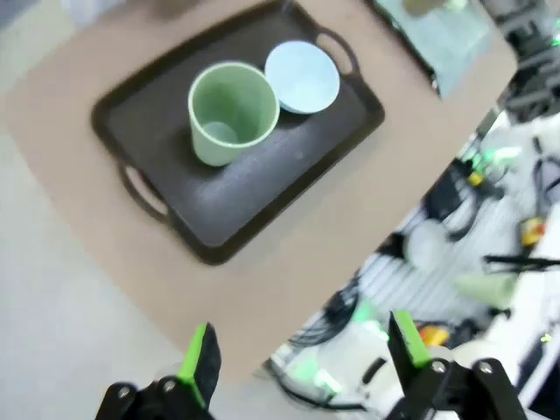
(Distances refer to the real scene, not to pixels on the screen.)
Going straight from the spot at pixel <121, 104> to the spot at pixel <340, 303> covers 53.4 cm.
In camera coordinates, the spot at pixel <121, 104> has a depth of 39.7 cm.
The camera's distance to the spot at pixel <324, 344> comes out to 60.6 cm.
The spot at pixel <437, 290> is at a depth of 74.6 cm.
